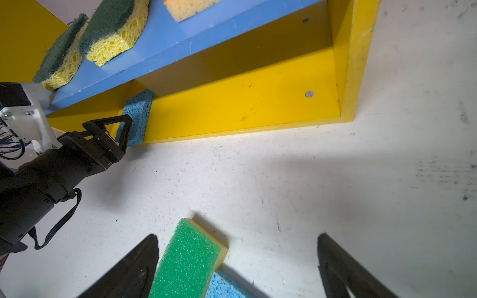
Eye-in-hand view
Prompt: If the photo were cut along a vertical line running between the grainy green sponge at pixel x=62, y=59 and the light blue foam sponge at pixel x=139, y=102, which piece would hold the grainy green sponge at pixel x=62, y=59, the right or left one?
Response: left

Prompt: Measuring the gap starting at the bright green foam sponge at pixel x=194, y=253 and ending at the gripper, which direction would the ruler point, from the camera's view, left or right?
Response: right

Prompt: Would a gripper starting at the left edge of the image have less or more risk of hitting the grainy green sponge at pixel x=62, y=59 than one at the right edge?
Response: more

